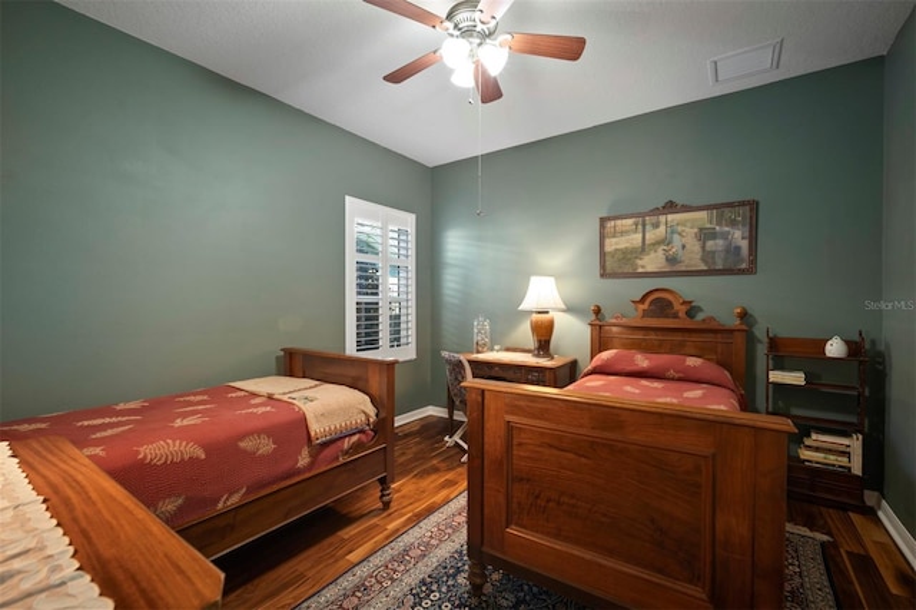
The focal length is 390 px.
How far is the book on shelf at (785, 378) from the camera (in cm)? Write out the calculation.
Endpoints: (768, 377), (806, 378)
True size ≈ 24.9 cm
Size in pixels = sqrt((806 - 768)^2 + (378 - 377)^2) = 38 px
Depth = focal length * true size / size in pixels = 390 * 24.9 / 38 = 255.6 cm
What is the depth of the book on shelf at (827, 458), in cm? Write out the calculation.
Endpoints: (798, 453), (850, 461)
True size ≈ 33.0 cm
Size in pixels = sqrt((850 - 798)^2 + (461 - 453)^2) = 53 px
Depth = focal length * true size / size in pixels = 390 * 33.0 / 53 = 242.8 cm
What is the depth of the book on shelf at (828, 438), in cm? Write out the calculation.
Endpoints: (809, 435), (851, 441)
True size ≈ 27.0 cm
Size in pixels = sqrt((851 - 809)^2 + (441 - 435)^2) = 42 px
Depth = focal length * true size / size in pixels = 390 * 27.0 / 42 = 250.7 cm
